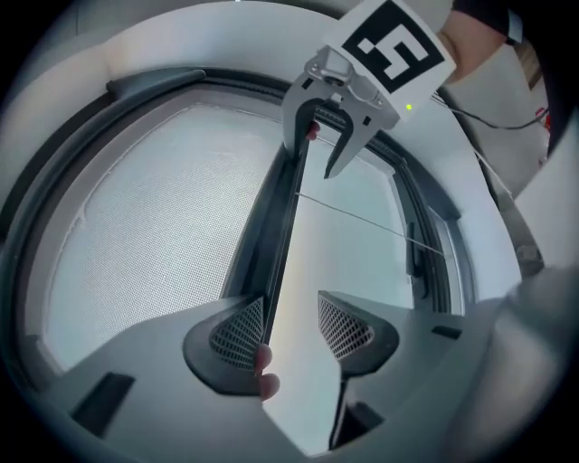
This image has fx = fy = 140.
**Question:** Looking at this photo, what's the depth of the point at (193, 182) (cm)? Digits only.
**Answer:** 19.7

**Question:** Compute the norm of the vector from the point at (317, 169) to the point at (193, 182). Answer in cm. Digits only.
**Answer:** 26.7

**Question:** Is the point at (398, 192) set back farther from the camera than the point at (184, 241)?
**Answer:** Yes

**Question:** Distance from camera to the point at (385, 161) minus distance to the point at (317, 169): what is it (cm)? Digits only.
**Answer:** 9.3

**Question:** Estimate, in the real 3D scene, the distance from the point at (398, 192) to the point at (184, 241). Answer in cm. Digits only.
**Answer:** 58.4

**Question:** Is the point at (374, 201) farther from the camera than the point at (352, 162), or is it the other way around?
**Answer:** point at (352, 162)

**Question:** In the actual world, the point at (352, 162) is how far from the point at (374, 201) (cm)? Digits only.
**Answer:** 15.4

